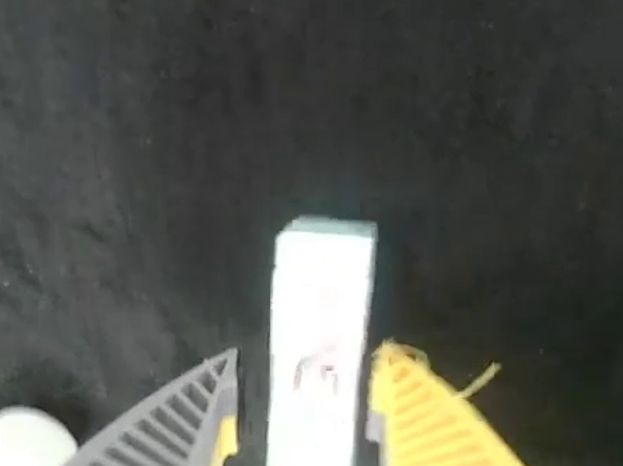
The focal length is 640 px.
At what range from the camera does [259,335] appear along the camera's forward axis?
13.7 cm

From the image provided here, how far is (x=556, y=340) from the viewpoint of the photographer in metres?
0.137

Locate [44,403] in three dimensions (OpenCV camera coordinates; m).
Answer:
(-0.061, 0.039, 0.142)

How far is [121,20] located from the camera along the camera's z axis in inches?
4.70

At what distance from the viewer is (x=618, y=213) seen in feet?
0.426

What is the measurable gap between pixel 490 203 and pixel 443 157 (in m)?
0.014

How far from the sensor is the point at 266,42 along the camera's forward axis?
120 millimetres

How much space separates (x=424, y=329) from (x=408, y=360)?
0.018m

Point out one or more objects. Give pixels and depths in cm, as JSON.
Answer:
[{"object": "white eraser block", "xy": [321, 353], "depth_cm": 11.1}]

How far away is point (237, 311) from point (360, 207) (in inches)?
1.36

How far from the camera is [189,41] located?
12.0cm

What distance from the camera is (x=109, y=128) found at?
125mm

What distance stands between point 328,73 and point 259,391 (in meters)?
0.070

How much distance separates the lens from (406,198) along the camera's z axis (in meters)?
0.129

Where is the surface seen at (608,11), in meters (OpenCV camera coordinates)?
(0.054, -0.040, 0.119)
